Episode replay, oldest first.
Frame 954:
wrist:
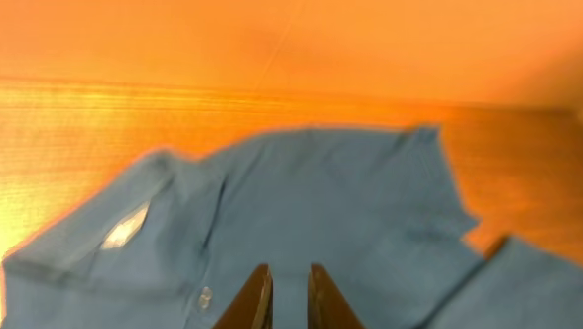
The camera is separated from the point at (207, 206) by 32.7 cm.
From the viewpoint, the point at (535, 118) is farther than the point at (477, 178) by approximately 13.9 cm.
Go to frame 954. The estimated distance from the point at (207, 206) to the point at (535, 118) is 66.4 cm.
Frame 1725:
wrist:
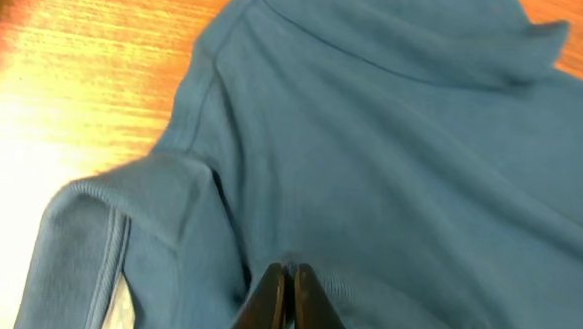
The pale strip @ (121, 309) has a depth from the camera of 15.5 cm.
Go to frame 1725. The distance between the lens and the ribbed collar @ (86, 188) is 16.0 cm.
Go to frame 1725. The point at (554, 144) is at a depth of 26.3 cm.
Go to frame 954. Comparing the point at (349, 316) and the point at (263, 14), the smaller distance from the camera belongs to the point at (349, 316).
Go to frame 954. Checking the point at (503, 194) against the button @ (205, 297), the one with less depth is the button @ (205, 297).
